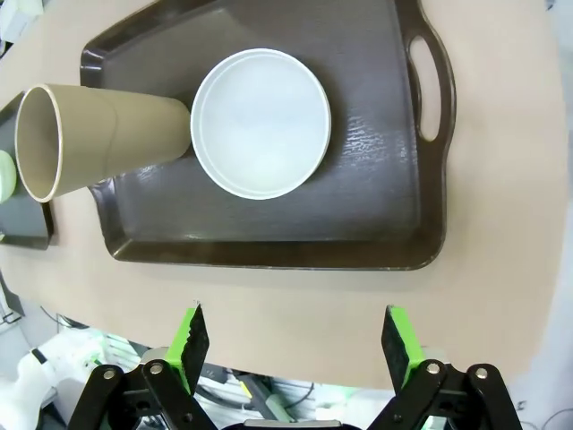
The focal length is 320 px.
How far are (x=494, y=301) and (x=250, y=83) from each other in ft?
0.97

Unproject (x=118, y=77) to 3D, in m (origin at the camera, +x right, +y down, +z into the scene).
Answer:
(-0.206, -0.176, 0.333)

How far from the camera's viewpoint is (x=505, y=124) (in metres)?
0.22

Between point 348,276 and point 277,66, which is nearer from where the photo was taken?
point 277,66

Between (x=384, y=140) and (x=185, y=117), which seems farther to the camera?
(x=185, y=117)

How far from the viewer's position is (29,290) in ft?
1.98

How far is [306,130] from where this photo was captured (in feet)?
0.85

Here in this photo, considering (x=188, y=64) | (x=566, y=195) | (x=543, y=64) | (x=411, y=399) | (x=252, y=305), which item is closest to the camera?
(x=411, y=399)

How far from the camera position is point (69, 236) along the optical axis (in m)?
0.46

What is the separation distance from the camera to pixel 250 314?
0.36 metres

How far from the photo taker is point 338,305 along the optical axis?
1.033 feet

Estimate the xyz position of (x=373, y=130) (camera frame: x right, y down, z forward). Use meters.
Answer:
(0.071, -0.076, 0.255)

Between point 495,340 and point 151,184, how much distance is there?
0.41 m

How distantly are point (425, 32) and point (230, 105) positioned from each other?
0.17 meters

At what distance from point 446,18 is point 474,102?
76 mm

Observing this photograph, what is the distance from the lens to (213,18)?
0.27 metres

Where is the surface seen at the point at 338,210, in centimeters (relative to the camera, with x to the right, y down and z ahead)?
(4.6, -1.1, 28.5)

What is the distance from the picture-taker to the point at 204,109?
25.1cm

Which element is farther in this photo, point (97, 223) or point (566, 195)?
point (97, 223)

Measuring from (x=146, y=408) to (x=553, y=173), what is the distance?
31.8cm

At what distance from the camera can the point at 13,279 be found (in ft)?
2.09

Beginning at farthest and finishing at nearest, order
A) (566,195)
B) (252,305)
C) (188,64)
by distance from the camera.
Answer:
(252,305)
(188,64)
(566,195)

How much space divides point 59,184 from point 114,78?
0.23 m
